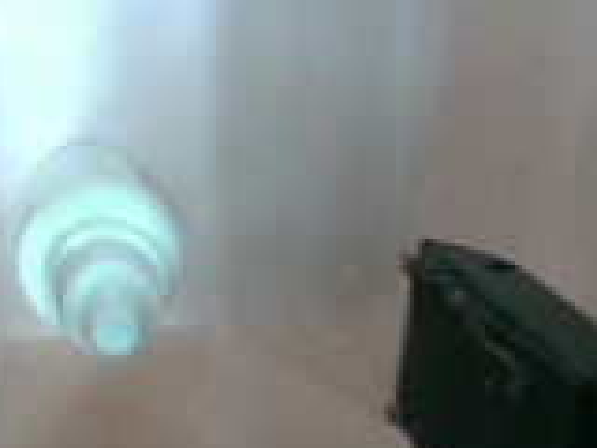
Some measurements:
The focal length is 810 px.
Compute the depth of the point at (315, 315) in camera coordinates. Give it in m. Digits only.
0.216
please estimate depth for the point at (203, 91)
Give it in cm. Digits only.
19.1
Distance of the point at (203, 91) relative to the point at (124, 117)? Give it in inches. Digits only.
0.8
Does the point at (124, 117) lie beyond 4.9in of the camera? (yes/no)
yes
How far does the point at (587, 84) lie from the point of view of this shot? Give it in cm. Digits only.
21.9
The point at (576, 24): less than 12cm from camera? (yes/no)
no
